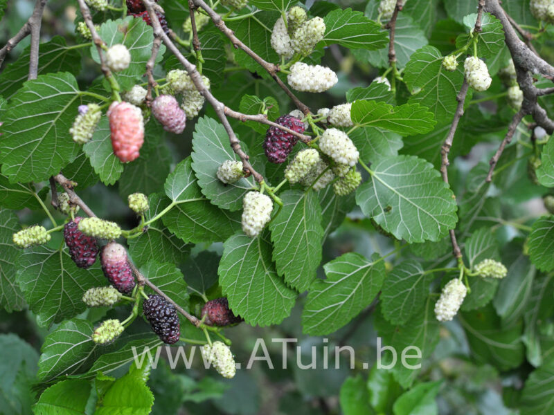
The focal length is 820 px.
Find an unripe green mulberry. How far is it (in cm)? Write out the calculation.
Position in the image: (255, 212)
Opposite edges: (251, 236), (260, 193)
Size in pixels = sqrt((260 - 251)**2 + (236 - 193)**2) = 44 px
True size ~ 1.9 cm
Depth = focal length * true size / size in pixels = 820 * 1.9 / 44 = 35.4 cm
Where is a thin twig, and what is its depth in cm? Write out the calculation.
Position in the image: (264, 121)
Opposite edges: (224, 108), (311, 138)
Size in pixels = sqrt((311 - 224)**2 + (138 - 108)**2) = 92 px
True size ~ 4.0 cm
Depth = focal length * true size / size in pixels = 820 * 4.0 / 92 = 35.7 cm
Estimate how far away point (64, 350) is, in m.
0.371
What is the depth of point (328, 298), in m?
0.424
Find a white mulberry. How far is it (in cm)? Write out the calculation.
Position in the image: (311, 77)
Opposite edges: (287, 76), (338, 80)
Size in pixels = sqrt((338 - 287)**2 + (80 - 76)**2) = 51 px
True size ~ 2.3 cm
Depth = focal length * true size / size in pixels = 820 * 2.3 / 51 = 37.0 cm
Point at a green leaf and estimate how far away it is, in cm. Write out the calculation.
Position in the image: (298, 238)
Opposite edges: (297, 290), (298, 190)
Size in pixels = sqrt((298 - 297)**2 + (290 - 190)**2) = 100 px
True size ~ 4.7 cm
Depth = focal length * true size / size in pixels = 820 * 4.7 / 100 = 38.5 cm
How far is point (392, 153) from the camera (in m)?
0.423
